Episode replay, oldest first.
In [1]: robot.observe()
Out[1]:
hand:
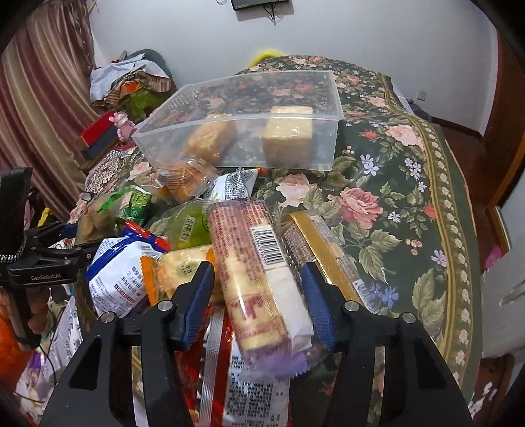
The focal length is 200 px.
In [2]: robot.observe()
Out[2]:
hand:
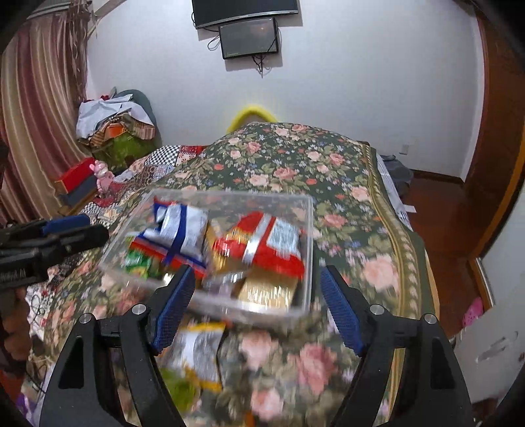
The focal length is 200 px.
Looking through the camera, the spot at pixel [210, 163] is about 568 mm away.
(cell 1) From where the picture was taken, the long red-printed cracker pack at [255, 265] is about 111 mm away.
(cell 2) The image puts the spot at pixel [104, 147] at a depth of 1207 mm.
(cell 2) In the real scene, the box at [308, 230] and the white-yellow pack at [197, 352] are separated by 177 mm, point to point.
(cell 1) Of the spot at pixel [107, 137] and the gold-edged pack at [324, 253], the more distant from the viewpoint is the spot at pixel [107, 137].
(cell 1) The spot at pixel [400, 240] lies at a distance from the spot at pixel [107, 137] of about 1383 mm.
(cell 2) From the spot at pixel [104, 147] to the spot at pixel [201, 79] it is 935 mm.
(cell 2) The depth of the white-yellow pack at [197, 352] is 167 mm.
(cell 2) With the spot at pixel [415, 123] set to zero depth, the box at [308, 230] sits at -924 mm.
